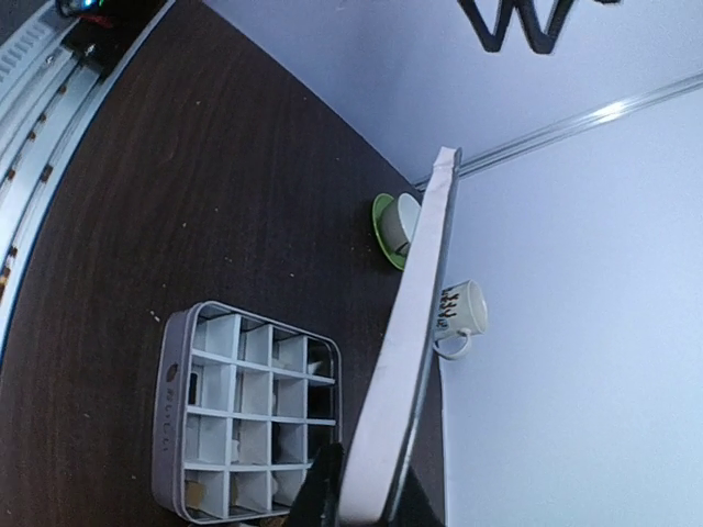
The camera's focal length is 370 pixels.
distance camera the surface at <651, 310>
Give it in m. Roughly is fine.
Depth: 0.54 metres.
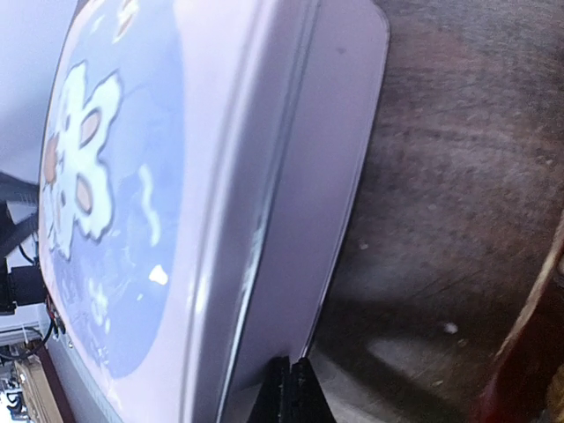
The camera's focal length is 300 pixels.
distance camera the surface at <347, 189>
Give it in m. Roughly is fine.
Depth: 0.09 metres.
